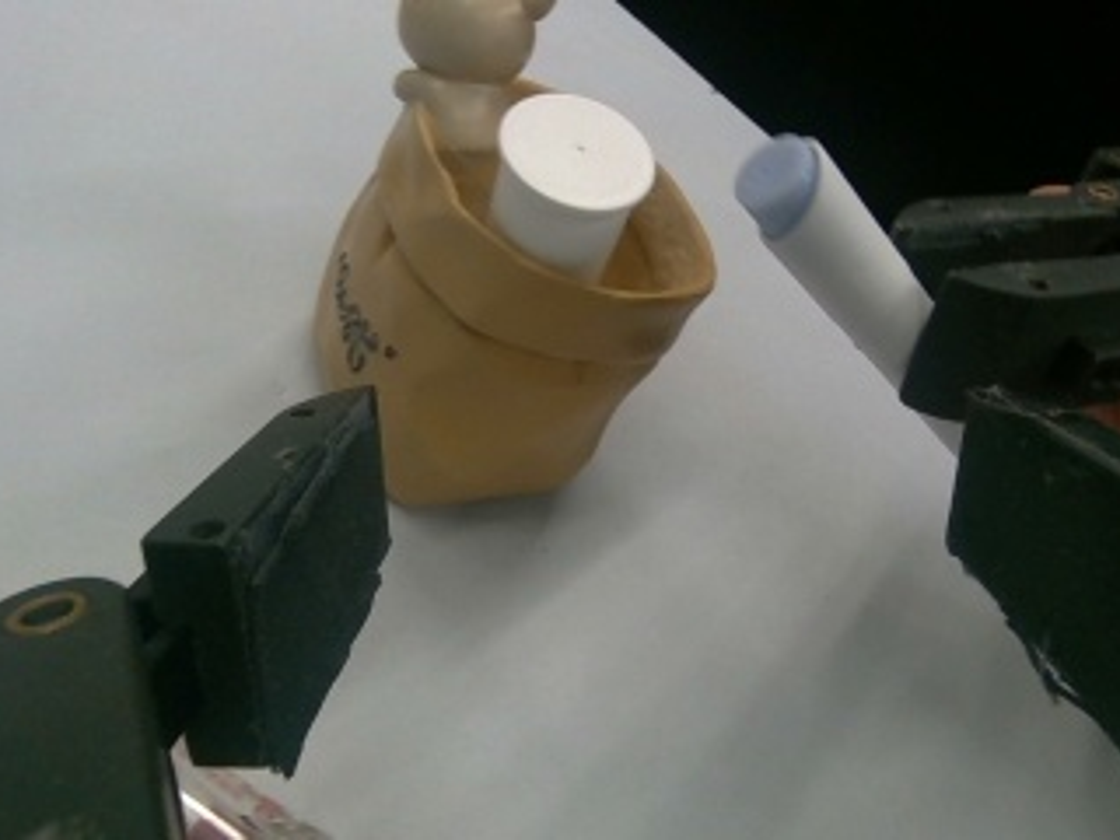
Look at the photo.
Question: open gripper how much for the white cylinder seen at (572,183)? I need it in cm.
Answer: 2.3 centimeters

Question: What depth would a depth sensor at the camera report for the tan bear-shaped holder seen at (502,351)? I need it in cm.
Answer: 14.6 centimeters

